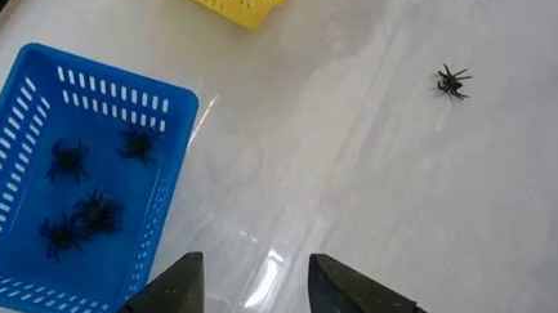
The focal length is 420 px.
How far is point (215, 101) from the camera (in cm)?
32.7
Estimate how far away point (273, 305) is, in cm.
30.1
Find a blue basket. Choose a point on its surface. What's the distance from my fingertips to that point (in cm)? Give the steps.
Where the fingertips would meet: at (258, 271), depth ≈ 11.0 cm
Blue basket: at (62, 183), depth ≈ 29.2 cm
Forward = object depth - fingertip depth = 29.2 - 11.0 = 18.2 cm
Right of the fingertips ≈ -12.1 cm
Down from the fingertips ≈ -3.0 cm
Distance = √(forward² + right² + down²) = √(18.2² + (-12.1)² + (-3.0)²) = 22.1 cm
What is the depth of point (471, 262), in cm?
33.2
